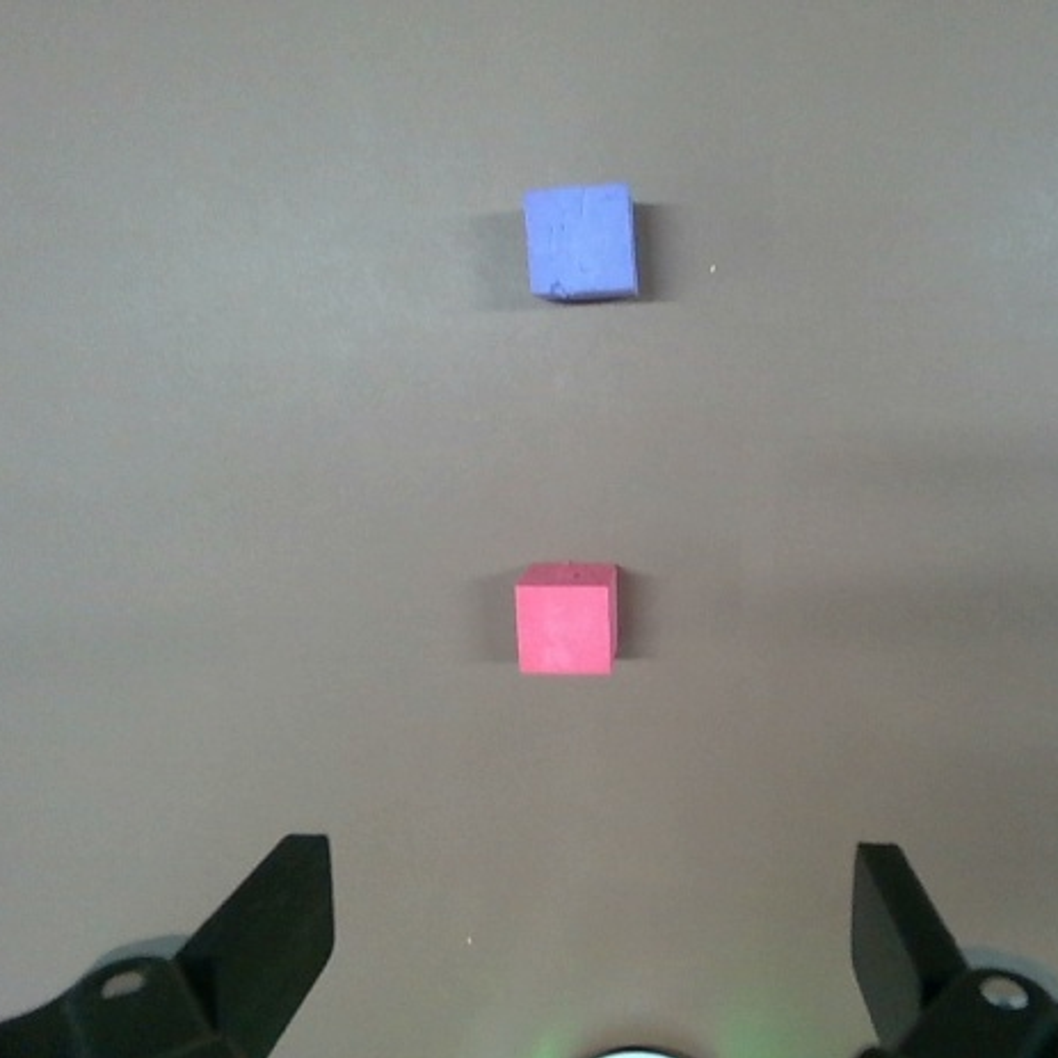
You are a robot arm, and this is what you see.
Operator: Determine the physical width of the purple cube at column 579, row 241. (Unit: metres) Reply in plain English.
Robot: The estimated width of the purple cube at column 579, row 241 is 0.063 m.
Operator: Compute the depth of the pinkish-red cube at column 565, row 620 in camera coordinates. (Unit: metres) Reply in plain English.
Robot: From the viewpoint of this photo, the pinkish-red cube at column 565, row 620 is 0.561 m away.
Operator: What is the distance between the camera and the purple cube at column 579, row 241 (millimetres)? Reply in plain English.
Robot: The distance from the camera to the purple cube at column 579, row 241 is 510 mm.
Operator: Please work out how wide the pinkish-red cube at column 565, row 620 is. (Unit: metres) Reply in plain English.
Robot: In reality, the pinkish-red cube at column 565, row 620 is 0.065 m wide.
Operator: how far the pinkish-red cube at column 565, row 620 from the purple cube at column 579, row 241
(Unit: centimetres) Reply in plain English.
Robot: The pinkish-red cube at column 565, row 620 and the purple cube at column 579, row 241 are 22.8 cm apart.
